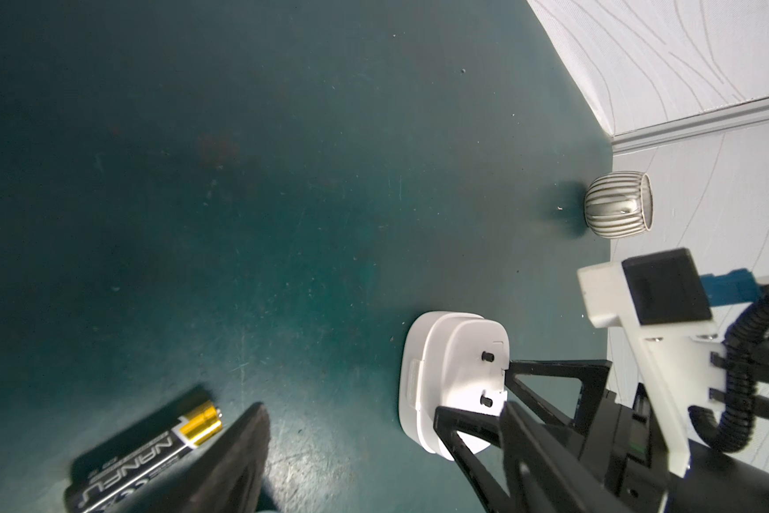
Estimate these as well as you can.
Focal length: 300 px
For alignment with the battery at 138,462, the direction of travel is left.
